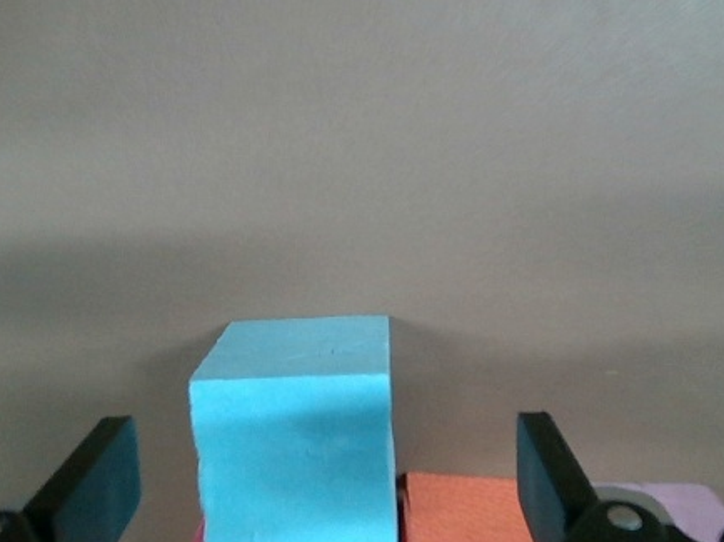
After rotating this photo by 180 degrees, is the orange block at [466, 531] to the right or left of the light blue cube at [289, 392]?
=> left
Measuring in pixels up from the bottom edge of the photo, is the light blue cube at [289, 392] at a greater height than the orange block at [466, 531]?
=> yes
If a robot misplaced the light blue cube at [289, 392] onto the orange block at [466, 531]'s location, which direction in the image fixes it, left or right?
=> left
